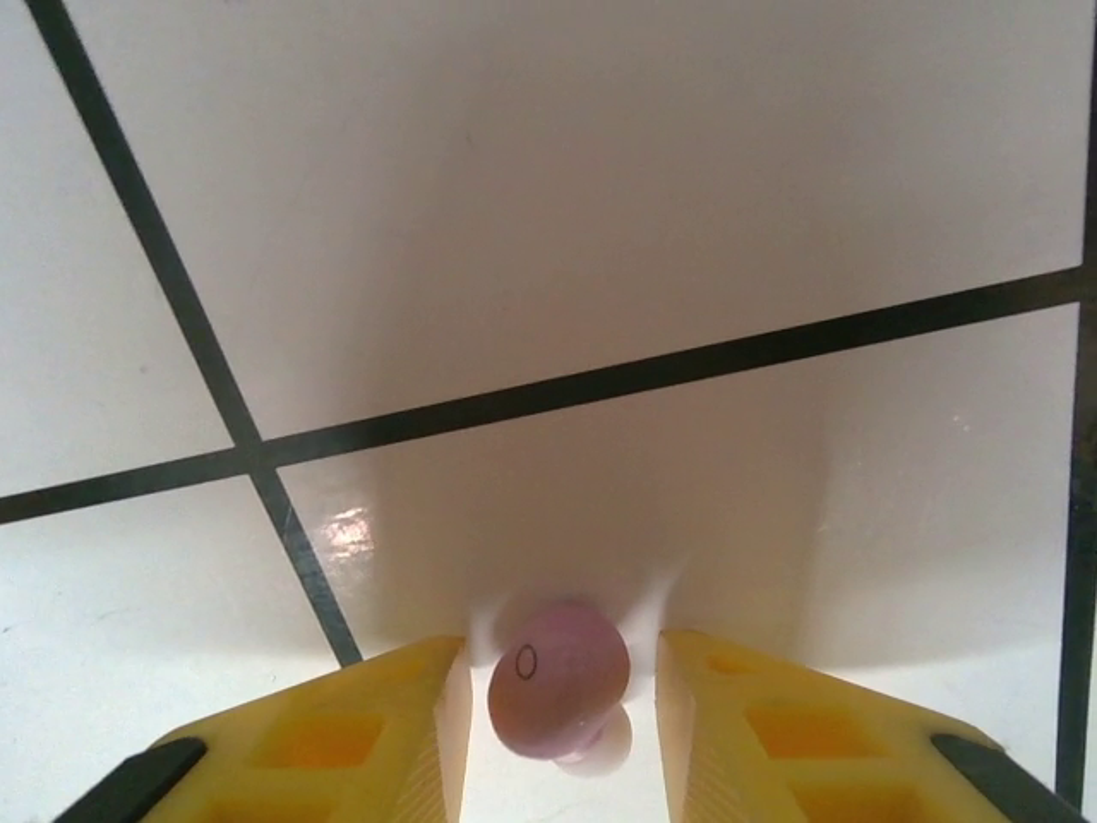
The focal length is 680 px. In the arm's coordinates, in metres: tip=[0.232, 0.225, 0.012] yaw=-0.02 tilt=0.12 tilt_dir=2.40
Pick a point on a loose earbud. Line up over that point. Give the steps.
Loose earbud: at (552, 672)
Spot straight below the gripper: (563, 668)
Error right in the picture: about 0.000 m
Error up in the picture: about 0.007 m
Picture right, in the arm's axes = (cos(yaw), sin(yaw)) = (cos(-0.02), sin(-0.02)) = (1.000, -0.020)
Picture up, in the arm's axes = (-sin(yaw), cos(yaw)) = (0.020, 1.000)
Move = error right * picture right + error up * picture up = 0.000 * (1.000, -0.020) + 0.007 * (0.020, 1.000) = (0.000, 0.007) m
Goal = tip + move = (0.232, 0.225) + (0.000, 0.007) = (0.232, 0.232) m
Length of the move = sqrt(0.000^2 + 0.007^2) = 0.007 m
Lined up already (within 0.02 m)? 0.007 < 0.02, so yes
